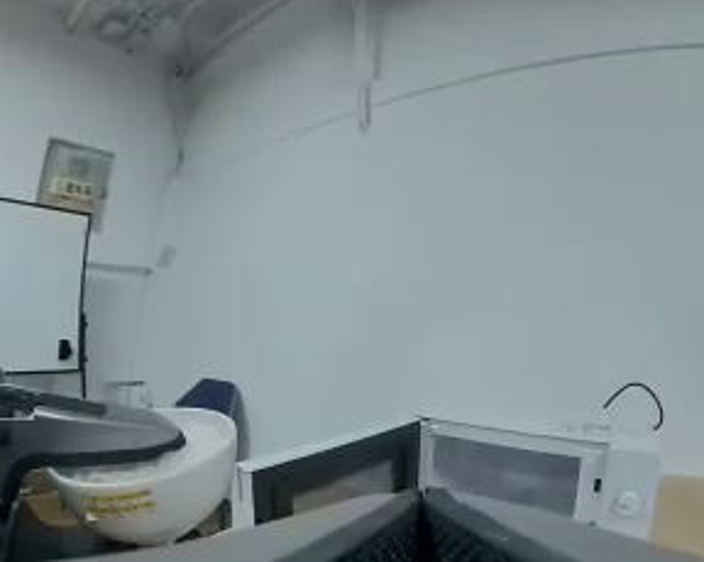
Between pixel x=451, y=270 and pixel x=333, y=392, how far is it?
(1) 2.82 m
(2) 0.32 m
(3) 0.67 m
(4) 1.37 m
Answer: 3
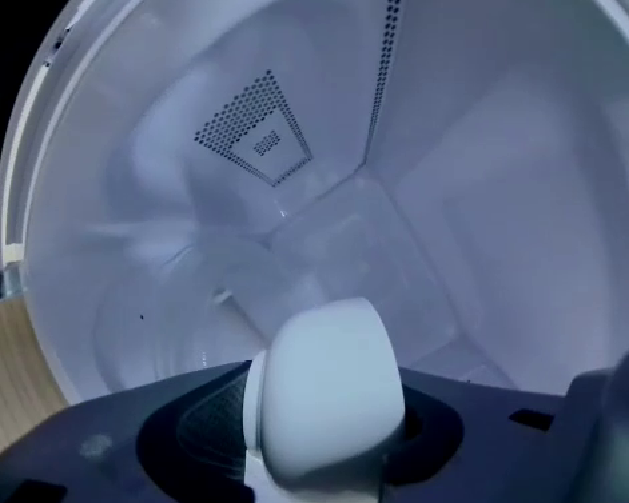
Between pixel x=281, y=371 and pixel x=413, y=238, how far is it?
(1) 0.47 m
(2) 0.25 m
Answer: 2
